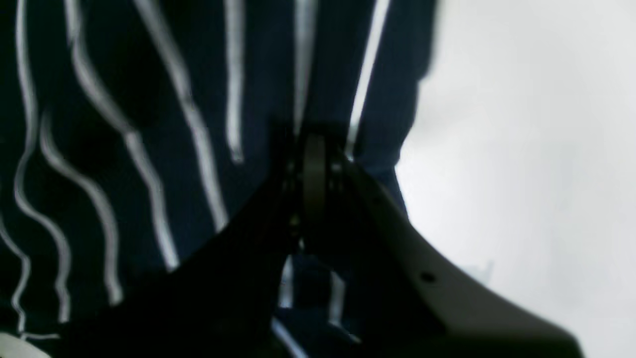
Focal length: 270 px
what is distance of pixel column 464, row 306 to the camera
Roughly is fine.
=> 5 cm
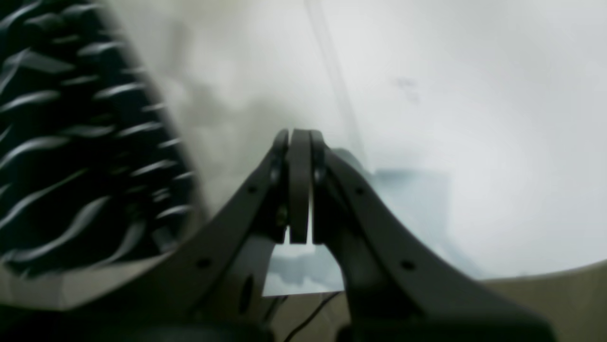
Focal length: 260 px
what is distance of pixel column 138, row 62 to the camera
Roughly is fine.
=> 18 cm
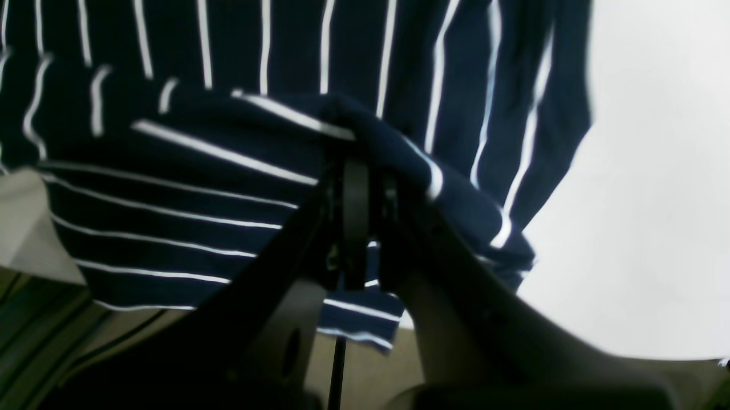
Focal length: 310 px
what is distance of pixel column 17, row 311 to the camera
Roughly is fine.
=> 27 cm
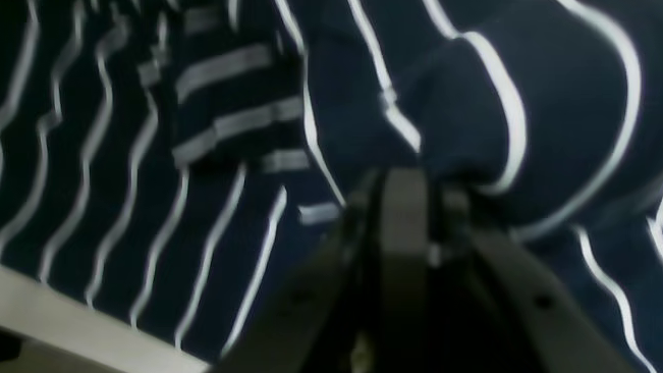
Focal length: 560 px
what is distance of pixel column 585, row 144 to the camera
Roughly is fine.
=> 22 cm
